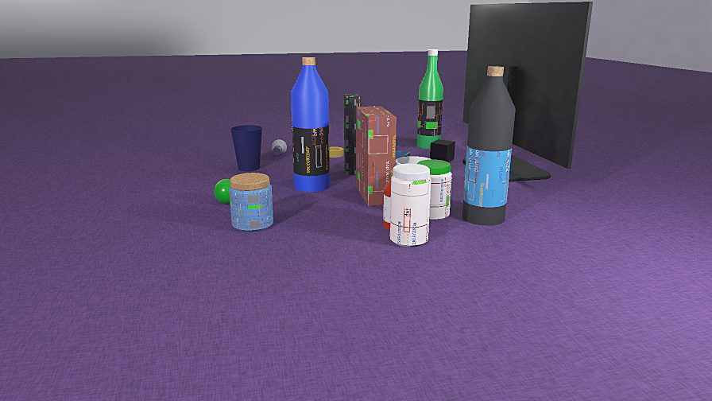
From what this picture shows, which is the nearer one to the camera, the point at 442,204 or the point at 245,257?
the point at 245,257

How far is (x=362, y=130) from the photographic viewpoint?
4.056ft

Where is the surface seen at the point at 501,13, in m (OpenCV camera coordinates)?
(0.387, -0.497, 1.457)

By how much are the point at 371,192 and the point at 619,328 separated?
0.600 meters

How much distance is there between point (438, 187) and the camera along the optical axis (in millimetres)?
1114

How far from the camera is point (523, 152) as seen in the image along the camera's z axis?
5.572 ft

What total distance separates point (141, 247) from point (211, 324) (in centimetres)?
32.6

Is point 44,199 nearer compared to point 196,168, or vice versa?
point 44,199

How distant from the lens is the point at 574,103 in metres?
1.183

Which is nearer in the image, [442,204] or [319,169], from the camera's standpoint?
[442,204]

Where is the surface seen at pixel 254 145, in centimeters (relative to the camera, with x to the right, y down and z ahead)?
(-27.2, -14.8, 147.2)

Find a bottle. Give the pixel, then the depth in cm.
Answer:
(310, 130), 127.5 cm

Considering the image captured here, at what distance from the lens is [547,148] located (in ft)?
4.250

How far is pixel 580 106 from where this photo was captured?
2522 mm

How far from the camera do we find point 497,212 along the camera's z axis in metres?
1.113

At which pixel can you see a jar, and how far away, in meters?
(251, 202), 1.060 meters

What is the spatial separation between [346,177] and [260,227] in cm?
40.8

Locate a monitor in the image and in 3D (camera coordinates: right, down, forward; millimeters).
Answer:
[532, 73], at (430, -308, 1334)

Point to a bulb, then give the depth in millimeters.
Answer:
[279,147], 1611 millimeters

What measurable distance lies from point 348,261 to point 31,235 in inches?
24.69

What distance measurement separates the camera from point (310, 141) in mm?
1284
